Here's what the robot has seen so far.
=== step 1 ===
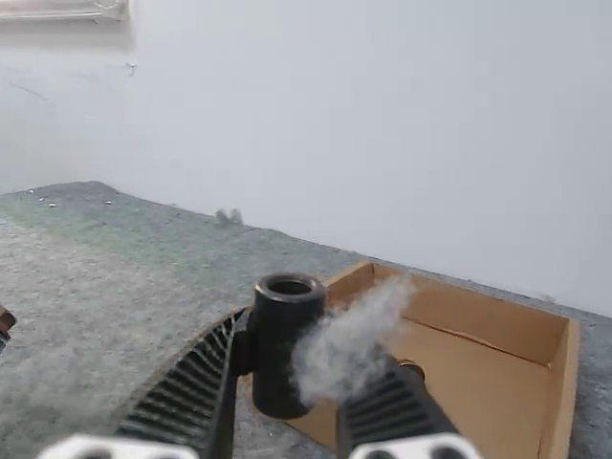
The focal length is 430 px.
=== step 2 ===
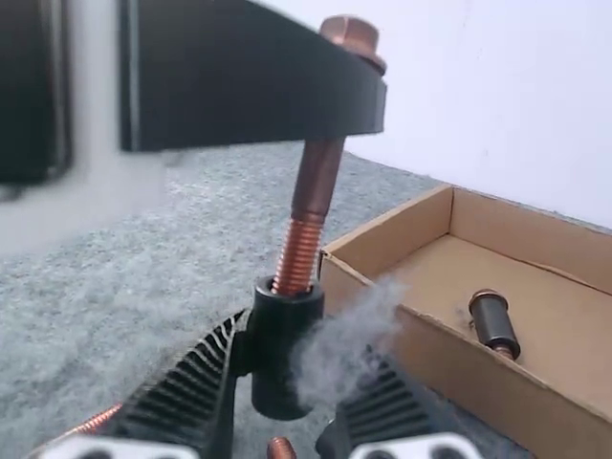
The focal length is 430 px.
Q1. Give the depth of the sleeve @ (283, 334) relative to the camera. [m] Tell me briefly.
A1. The depth of the sleeve @ (283, 334) is 0.110 metres.

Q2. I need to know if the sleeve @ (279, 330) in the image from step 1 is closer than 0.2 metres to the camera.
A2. yes

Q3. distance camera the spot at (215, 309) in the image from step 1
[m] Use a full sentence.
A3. The z-distance from the camera to the spot at (215, 309) in the image from step 1 is 0.335 metres.

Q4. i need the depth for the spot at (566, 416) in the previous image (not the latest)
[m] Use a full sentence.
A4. The z-distance from the camera to the spot at (566, 416) in the previous image (not the latest) is 0.191 metres.

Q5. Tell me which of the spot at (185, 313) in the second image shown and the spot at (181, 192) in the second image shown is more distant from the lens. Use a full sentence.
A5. Ranking the spot at (185, 313) in the second image shown and the spot at (181, 192) in the second image shown by depth, the farther comes out as the spot at (181, 192) in the second image shown.

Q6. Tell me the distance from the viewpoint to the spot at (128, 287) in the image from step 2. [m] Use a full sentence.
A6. The camera is separated from the spot at (128, 287) in the image from step 2 by 0.253 metres.

